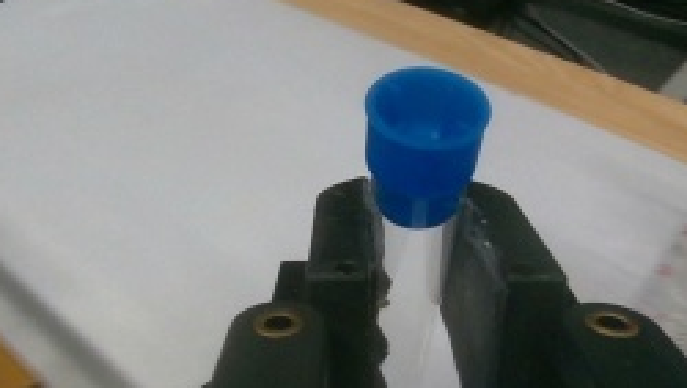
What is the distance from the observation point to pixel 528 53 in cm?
47.8

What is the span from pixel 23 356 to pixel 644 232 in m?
0.303

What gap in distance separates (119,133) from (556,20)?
1.711 metres

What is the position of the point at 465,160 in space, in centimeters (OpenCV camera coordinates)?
(1.3, -0.4, 6.6)

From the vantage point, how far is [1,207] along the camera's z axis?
0.326 meters

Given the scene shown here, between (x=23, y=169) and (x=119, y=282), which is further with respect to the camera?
(x=23, y=169)

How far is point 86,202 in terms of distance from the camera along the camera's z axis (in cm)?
32.8

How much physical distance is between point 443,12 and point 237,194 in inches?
58.00

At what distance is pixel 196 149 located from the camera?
360mm

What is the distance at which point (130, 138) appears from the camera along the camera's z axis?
36.8 cm

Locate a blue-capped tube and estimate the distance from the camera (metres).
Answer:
(424,163), 0.064 metres

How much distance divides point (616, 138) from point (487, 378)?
0.329 m

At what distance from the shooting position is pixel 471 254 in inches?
3.28

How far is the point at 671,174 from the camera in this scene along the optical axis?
1.113 feet

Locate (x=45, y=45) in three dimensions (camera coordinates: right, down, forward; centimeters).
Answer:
(-22.6, -11.3, 45.5)

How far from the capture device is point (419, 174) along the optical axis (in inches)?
2.58

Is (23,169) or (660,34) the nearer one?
(23,169)

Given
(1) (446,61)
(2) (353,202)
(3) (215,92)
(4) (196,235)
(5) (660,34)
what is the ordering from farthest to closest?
1. (5) (660,34)
2. (1) (446,61)
3. (3) (215,92)
4. (4) (196,235)
5. (2) (353,202)
